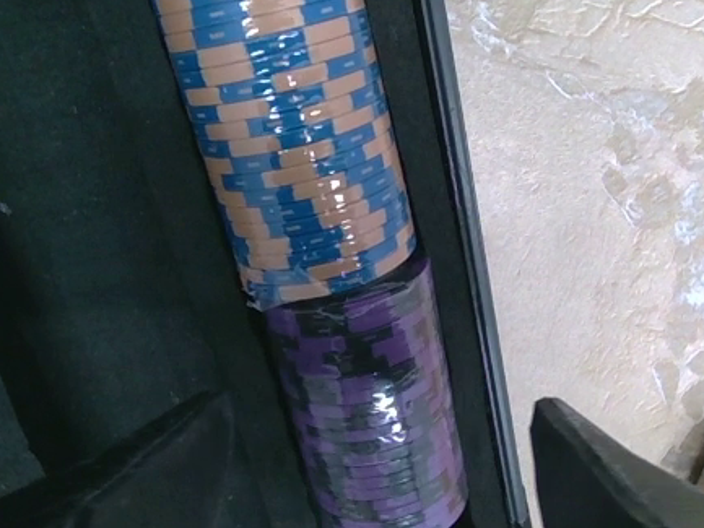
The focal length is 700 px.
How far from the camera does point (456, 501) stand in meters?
0.170

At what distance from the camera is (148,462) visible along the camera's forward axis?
0.335 feet

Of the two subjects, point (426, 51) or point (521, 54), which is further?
point (521, 54)

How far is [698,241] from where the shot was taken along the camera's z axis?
0.238 meters

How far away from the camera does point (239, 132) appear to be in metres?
0.132

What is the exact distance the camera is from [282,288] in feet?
0.469

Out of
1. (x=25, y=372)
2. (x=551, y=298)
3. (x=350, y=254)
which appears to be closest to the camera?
(x=350, y=254)

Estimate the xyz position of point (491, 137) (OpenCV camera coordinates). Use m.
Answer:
(0.043, -0.038, 0.212)

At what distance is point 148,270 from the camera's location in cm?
16.9

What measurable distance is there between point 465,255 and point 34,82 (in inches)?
3.95

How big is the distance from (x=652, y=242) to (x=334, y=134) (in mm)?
148

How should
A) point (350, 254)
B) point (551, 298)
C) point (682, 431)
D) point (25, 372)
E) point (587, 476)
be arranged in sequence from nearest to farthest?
point (587, 476), point (350, 254), point (25, 372), point (551, 298), point (682, 431)

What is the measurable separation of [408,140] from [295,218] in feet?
0.111

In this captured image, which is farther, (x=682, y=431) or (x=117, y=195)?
(x=682, y=431)

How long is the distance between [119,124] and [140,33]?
29 millimetres

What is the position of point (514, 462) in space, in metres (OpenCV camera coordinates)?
(0.044, 0.054, 0.185)

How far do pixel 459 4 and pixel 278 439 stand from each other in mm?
128

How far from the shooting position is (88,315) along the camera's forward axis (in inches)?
6.74

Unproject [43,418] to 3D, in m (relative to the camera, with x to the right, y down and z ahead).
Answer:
(-0.070, 0.035, 0.165)

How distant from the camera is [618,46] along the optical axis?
0.211 m

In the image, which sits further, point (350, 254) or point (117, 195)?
point (117, 195)

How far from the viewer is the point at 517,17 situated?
0.663ft

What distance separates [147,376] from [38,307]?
3.0cm
